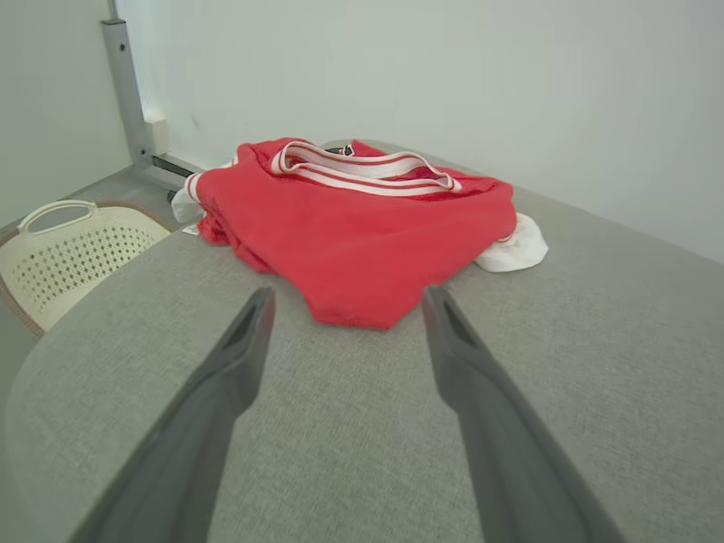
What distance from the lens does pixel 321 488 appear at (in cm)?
18.6

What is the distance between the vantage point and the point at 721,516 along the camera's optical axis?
0.19 meters

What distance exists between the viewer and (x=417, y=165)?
380mm

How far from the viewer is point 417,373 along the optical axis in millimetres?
232

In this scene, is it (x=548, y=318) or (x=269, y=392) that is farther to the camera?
(x=548, y=318)

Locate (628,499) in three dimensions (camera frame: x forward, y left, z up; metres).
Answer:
(0.194, -0.146, -0.125)

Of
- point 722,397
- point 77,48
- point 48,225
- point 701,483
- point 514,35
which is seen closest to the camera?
point 701,483

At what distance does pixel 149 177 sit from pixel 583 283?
3.086ft

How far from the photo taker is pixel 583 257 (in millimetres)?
353

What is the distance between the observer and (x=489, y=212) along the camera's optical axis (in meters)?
0.32

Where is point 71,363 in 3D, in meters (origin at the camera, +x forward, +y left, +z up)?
(0.231, 0.193, -0.061)

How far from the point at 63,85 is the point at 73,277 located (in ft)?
1.19

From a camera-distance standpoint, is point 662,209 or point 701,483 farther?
point 662,209

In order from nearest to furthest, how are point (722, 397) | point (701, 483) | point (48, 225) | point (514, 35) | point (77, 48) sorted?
1. point (701, 483)
2. point (722, 397)
3. point (514, 35)
4. point (48, 225)
5. point (77, 48)

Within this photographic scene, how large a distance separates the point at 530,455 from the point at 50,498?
9.96 inches

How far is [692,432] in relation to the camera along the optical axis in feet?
0.74

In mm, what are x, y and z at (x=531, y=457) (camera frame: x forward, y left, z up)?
(61, -29, -31)

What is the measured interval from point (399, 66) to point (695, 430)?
615 mm

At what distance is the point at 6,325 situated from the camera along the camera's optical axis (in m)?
0.60

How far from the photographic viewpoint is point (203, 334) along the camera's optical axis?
0.24m

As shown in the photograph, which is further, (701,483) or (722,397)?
(722,397)

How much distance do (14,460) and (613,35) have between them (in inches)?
29.71

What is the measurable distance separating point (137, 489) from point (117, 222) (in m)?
0.73
